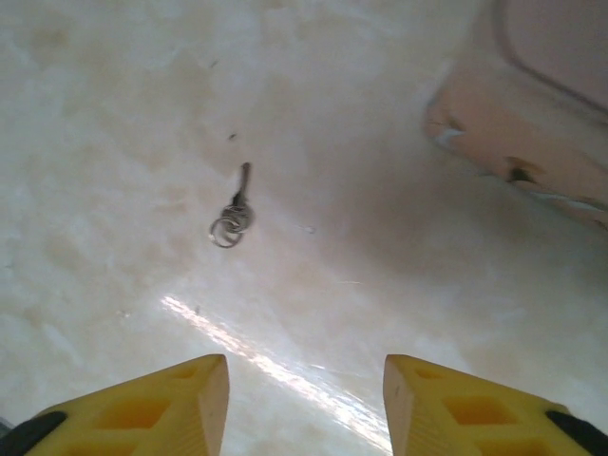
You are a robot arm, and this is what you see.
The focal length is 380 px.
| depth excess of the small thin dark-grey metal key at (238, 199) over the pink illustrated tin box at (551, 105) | 0.094 m. |
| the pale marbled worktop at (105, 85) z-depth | 0.188 m. |
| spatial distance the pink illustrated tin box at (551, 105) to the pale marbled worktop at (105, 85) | 0.193 m. |
